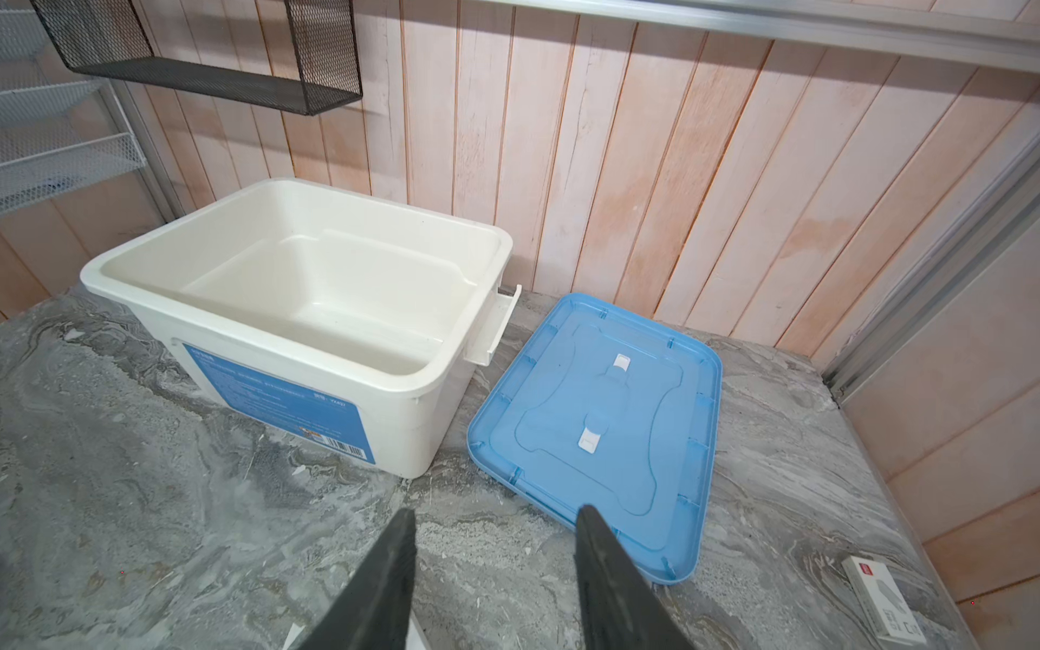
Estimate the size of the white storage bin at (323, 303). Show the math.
True size ≈ 33.6 cm
Edges: (150, 232), (479, 364)
Size in the image = √((479 - 150)² + (364 - 232)²) = 354 px
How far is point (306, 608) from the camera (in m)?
0.291
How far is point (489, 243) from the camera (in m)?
0.406
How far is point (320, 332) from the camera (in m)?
0.506
